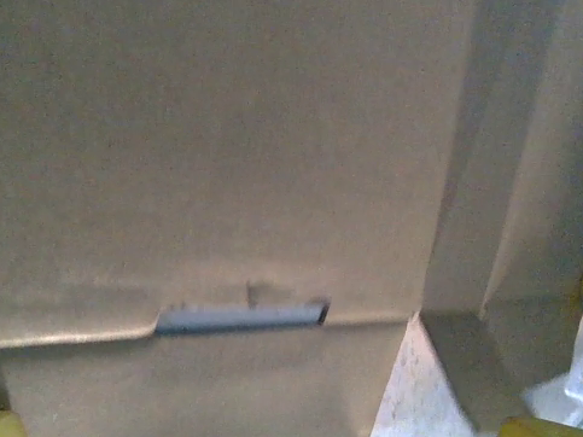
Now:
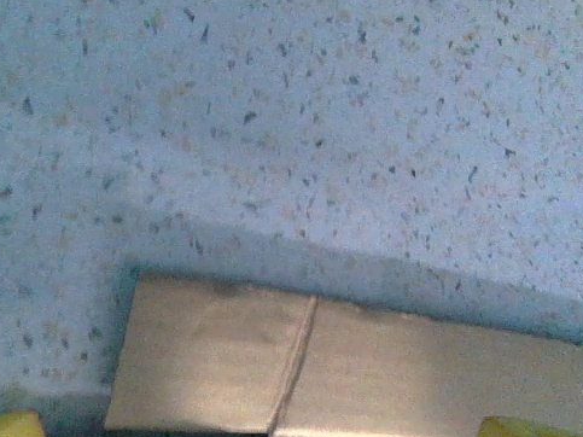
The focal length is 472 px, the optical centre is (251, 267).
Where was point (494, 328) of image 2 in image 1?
out of view
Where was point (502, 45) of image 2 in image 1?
out of view
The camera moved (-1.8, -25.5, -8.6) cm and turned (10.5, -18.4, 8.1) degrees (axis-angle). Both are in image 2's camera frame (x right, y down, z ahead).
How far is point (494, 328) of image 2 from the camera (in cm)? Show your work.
Match in image 1: out of view, so can't triangulate
Depth: about 17.9 cm
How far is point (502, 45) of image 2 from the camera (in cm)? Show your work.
Match in image 1: out of view, so can't triangulate
Depth: about 16.5 cm
